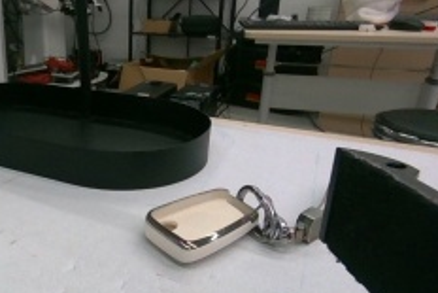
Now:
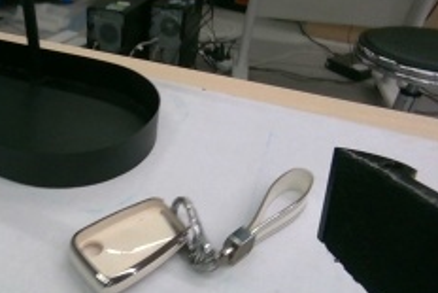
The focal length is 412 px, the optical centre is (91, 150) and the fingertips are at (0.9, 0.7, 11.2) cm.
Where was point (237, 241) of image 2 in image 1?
[310, 216]
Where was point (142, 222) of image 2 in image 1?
[211, 207]
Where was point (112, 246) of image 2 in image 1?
[186, 224]
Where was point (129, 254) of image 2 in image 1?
[204, 228]
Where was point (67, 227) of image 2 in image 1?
[135, 216]
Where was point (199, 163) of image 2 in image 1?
[253, 174]
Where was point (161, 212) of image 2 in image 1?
[227, 201]
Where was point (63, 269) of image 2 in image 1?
[138, 245]
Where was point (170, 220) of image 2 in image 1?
[238, 206]
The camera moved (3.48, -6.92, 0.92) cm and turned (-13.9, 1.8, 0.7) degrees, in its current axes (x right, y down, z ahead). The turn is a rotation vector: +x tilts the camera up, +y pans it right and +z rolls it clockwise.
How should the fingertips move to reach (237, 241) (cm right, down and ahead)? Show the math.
In image 1: (310, 216)
Lens distortion: small
Without the rotation = (310, 216) rotated by (13.9, -1.8, -0.7) degrees = (292, 113)
Shift in y = 113 - 241 = -128 px
Pixels from centre = 113 - 150 = -37 px
Depth = (focal length * move down - pixels from centre * move ahead) / shift = (412 * (-6.92) - (-37) * 0.92) / (-128) = (-2851.04 - (-34.04)) / (-128) = -2817 / (-128) = 22.0 cm
Right of the camera = (x - centre x) * depth / focal length = (237 - 91) * 22.0 / 412 = 7.8 cm
Down from the camera = (y - centre y) * depth / focal length = (241 - 150) * 22.0 / 412 = 4.9 cm
From the fingertips = (right, down, depth) - fingertips = (7.8, 4.9, 22.0) - (0.9, 0.7, 11.2) = (6.9, 4.2, 10.8) cm
Would the fingertips close on that exact spot? no
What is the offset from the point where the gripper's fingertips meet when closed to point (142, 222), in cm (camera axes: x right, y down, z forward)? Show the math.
In image 1: (211, 207)
Lens distortion: small
Without the rotation = (211, 207) rotated by (13.9, -1.8, -0.7) degrees = (197, 105)
Shift in y = 105 - 222 = -117 px
Pixels from centre = 105 - 150 = -45 px
Depth = (focal length * move down - pixels from centre * move ahead) / shift = (412 * (-6.92) - (-45) * 0.92) / (-117) = (-2851.04 - (-41.4)) / (-117) = -2809.64 / (-117) = 24.0 cm
Right of the camera = (x - centre x) * depth / focal length = (142 - 91) * 24.0 / 412 = 3.0 cm
Down from the camera = (y - centre y) * depth / focal length = (222 - 150) * 24.0 / 412 = 4.2 cm
From the fingertips = (right, down, depth) - fingertips = (3.0, 4.2, 24.0) - (0.9, 0.7, 11.2) = (2.1, 3.5, 12.8) cm
Would the fingertips close on that exact spot? no
